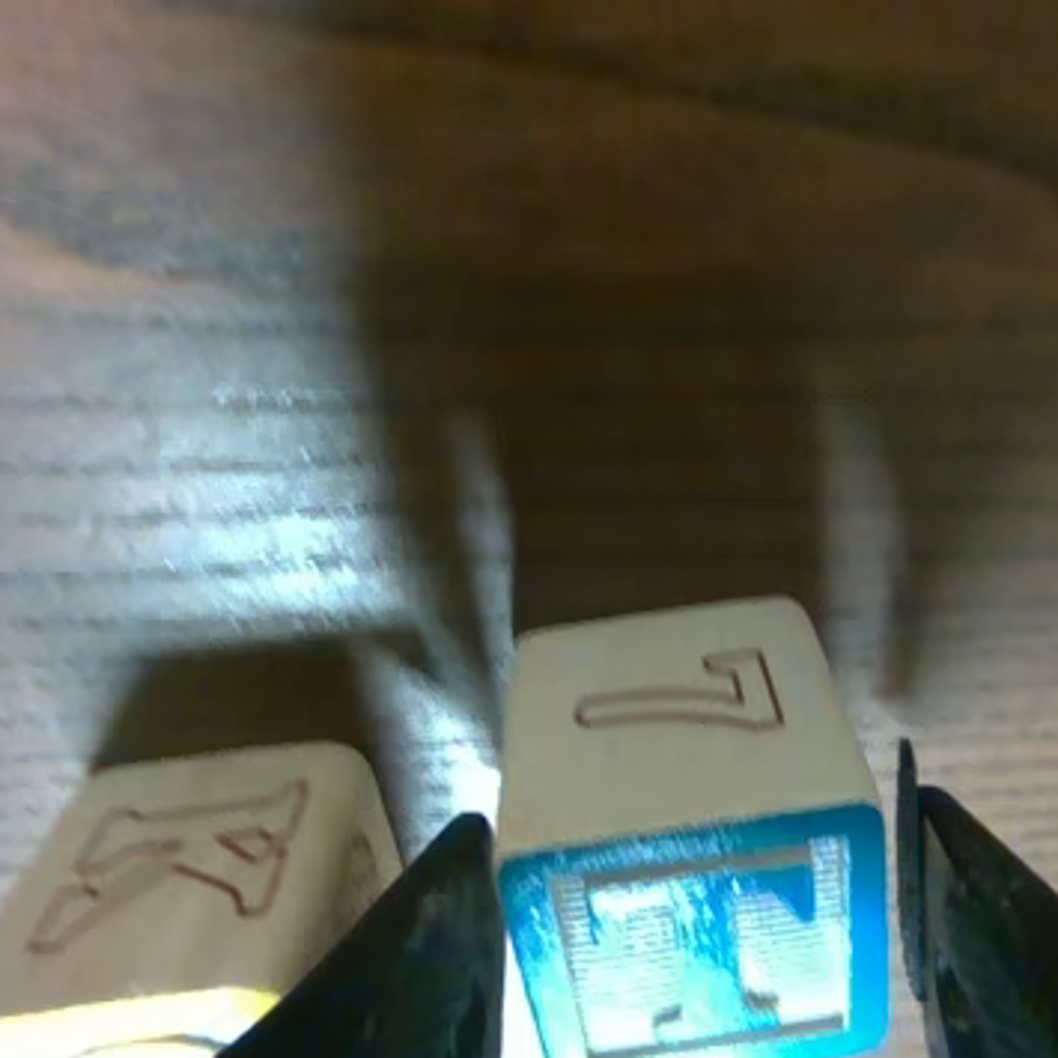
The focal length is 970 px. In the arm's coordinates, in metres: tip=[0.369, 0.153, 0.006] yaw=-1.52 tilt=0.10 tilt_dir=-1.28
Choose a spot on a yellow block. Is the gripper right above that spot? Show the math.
Yellow block: pixel (180, 892)
Spot straight below the gripper: (674, 887)
Offset right in the image ≈ -0.045 m
Offset up in the image ≈ 0.007 m
Image right, in the arm's axes = (cos(yaw), sin(yaw)) = (cos(-1.52), sin(-1.52)) = (0.051, -0.999)
Image up, in the arm's axes = (-sin(yaw), cos(yaw)) = (0.999, 0.051)
Move = offset right × image right + offset up × image up = -0.045 × (0.051, -0.999) + 0.007 × (0.999, 0.051) = (0.005, 0.045) m
Goal = tip + move = (0.369, 0.153) + (0.005, 0.045) = (0.374, 0.198) m
Length of the move = √(0.005² + 0.045²) = 0.045 m
Lined up (within 0.02 m)? 0.045 ≥ 0.02, so no
